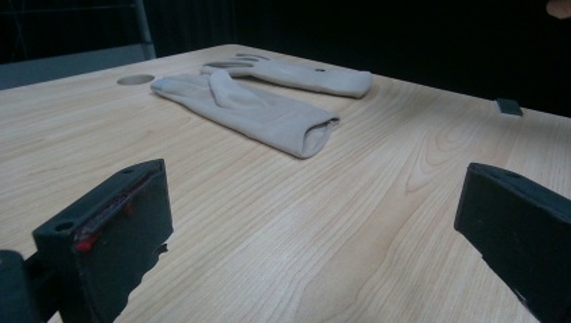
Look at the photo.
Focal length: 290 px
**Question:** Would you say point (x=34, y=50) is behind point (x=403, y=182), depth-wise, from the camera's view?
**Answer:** yes

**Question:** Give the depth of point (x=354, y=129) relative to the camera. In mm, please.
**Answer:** 289 mm

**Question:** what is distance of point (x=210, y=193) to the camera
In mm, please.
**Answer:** 206 mm

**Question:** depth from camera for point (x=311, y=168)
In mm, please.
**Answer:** 232 mm

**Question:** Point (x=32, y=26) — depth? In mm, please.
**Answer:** 1214 mm

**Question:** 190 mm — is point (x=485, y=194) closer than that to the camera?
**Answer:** yes

